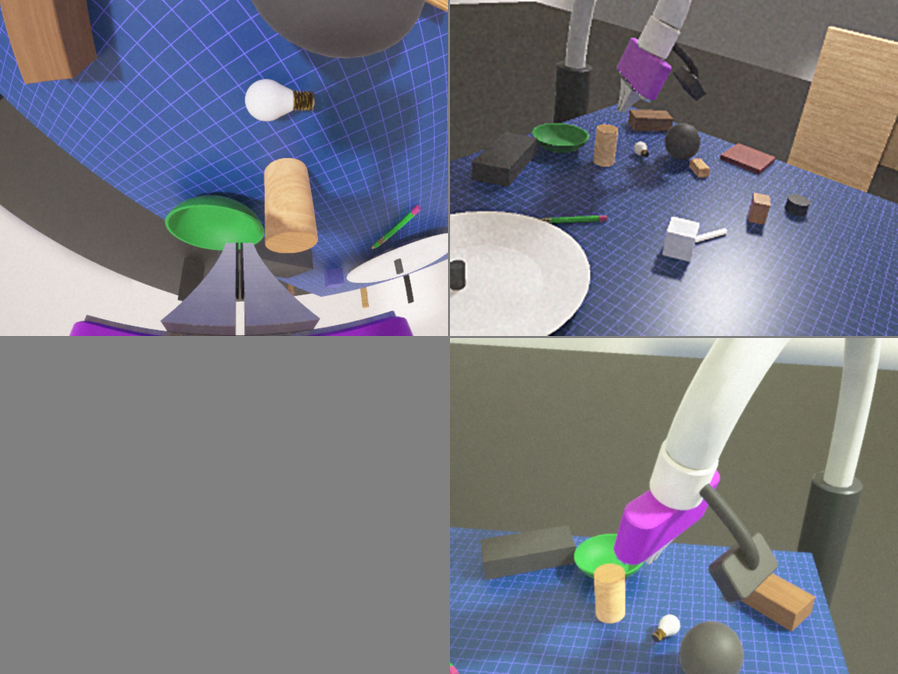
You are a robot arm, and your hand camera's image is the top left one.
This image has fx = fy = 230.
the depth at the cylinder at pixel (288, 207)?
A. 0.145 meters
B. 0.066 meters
A. 0.145 meters
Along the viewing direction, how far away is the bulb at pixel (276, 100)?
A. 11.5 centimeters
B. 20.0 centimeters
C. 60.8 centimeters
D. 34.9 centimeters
A. 11.5 centimeters
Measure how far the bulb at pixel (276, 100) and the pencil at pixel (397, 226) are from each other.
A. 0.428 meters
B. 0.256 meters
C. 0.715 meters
B. 0.256 meters
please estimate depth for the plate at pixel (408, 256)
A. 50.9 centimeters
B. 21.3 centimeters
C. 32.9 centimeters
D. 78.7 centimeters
C. 32.9 centimeters
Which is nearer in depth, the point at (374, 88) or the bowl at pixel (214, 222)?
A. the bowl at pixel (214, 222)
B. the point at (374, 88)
B. the point at (374, 88)
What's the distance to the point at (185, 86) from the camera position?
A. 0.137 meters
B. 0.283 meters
A. 0.137 meters
